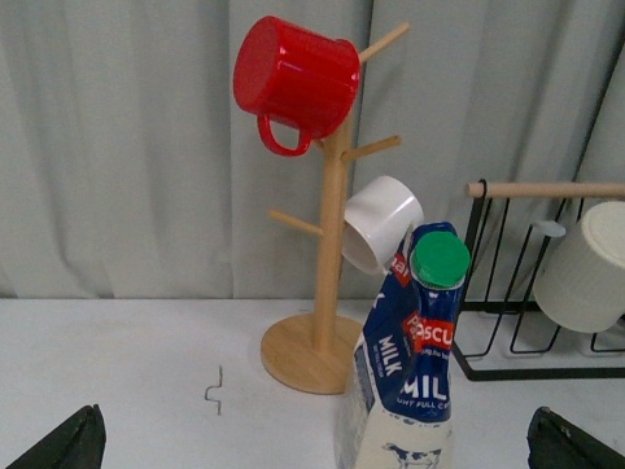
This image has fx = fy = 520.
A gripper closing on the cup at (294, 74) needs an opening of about 89 millimeters.
